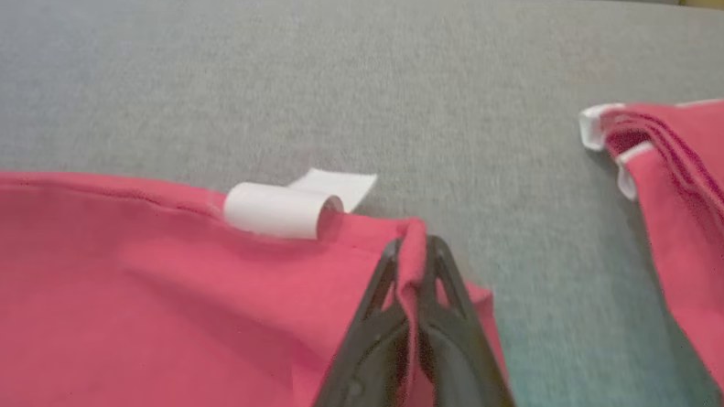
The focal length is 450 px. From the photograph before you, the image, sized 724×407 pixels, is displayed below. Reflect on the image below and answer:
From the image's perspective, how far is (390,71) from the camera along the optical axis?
21.9 cm

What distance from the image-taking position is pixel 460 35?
24.1 cm

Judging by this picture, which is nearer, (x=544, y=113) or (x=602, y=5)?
(x=544, y=113)

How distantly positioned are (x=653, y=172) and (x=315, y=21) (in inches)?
7.64

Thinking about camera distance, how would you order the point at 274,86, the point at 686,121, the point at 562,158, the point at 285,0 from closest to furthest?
1. the point at 686,121
2. the point at 562,158
3. the point at 274,86
4. the point at 285,0

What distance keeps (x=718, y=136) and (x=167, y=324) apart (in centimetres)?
17.5

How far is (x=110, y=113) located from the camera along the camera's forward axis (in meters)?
0.21

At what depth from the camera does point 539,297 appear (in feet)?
0.47

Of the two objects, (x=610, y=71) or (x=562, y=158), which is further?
(x=610, y=71)

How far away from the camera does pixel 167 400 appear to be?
13.1 centimetres

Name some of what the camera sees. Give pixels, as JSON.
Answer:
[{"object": "white label", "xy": [282, 208]}]

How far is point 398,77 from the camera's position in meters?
0.21

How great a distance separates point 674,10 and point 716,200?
23.7 centimetres

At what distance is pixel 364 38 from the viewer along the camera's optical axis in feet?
0.79

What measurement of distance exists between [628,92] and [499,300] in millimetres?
132

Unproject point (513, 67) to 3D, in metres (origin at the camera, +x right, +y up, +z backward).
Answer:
(0.075, 0.068, -0.219)

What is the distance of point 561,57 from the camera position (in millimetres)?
224

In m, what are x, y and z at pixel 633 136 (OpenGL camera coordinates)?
(0.091, 0.023, -0.143)
